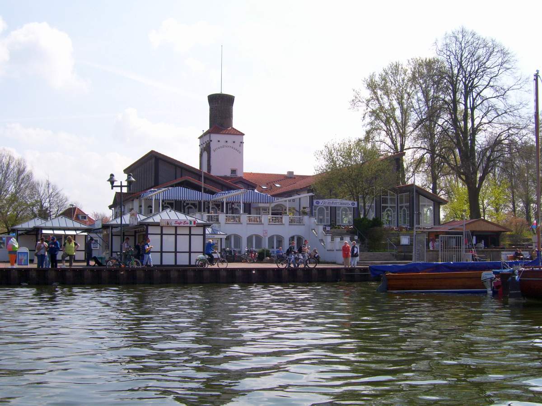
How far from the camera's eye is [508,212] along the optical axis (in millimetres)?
74250

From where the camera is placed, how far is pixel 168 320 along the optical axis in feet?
58.0

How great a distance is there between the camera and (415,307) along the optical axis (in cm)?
2200

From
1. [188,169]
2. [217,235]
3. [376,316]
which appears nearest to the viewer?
[376,316]

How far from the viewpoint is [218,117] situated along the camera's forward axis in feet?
258

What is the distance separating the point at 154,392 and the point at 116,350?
3710 mm

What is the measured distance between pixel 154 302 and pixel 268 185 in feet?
173

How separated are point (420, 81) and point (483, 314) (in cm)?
3955

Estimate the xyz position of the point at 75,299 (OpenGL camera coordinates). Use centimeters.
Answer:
(-720, -356, -2406)

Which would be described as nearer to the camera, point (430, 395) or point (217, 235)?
point (430, 395)

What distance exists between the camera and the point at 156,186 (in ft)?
197

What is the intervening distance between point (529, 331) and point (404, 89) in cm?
4692

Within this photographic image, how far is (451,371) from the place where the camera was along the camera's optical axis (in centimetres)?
1096

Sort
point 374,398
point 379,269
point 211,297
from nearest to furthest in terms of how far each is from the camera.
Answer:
point 374,398, point 211,297, point 379,269

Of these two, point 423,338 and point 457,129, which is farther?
point 457,129

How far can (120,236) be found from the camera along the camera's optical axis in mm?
38250

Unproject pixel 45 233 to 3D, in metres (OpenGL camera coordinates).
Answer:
(-14.34, -1.97, -41.56)

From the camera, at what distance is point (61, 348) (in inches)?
514

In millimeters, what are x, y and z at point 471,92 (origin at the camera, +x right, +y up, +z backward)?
(15876, 8769, -51594)

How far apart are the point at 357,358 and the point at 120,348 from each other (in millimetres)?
4769

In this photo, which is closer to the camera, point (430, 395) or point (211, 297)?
point (430, 395)

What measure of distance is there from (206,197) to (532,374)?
4432 cm

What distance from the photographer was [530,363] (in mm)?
11664
